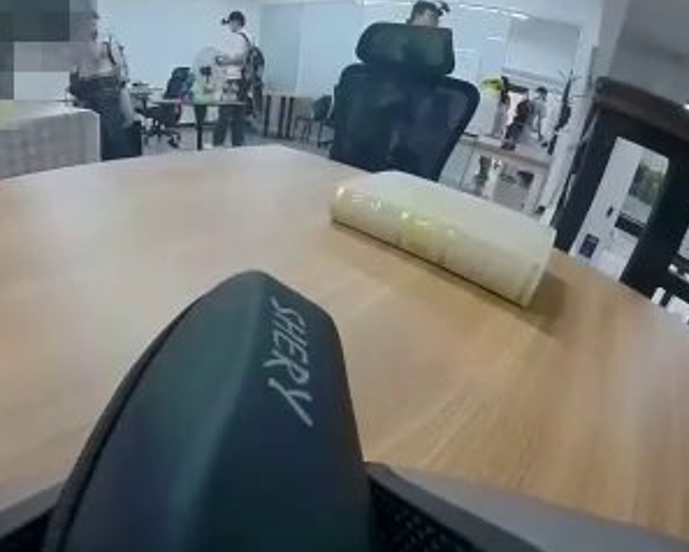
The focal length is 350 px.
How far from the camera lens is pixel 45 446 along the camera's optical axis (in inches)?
4.02

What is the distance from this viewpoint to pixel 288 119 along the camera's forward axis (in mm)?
4970

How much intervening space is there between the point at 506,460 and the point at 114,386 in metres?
0.206

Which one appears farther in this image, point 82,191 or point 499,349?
point 82,191

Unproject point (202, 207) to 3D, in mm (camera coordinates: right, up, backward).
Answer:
(-160, 82, -376)

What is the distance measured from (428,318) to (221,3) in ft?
20.926

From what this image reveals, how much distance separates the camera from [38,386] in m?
0.125

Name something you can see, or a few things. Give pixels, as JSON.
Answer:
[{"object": "case", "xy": [221, 543]}]

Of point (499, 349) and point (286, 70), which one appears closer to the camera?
point (499, 349)

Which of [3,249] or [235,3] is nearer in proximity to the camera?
[3,249]

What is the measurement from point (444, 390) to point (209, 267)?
0.192 metres

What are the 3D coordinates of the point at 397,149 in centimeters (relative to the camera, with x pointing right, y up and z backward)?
(20.7, 46.1, -129.1)

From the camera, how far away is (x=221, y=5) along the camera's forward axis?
179.44 inches

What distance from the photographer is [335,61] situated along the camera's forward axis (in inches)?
177.97

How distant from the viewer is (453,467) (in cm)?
16.0

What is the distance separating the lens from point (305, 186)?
20.54 inches

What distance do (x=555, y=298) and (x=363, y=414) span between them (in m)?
0.285

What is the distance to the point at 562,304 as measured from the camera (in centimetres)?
35.1
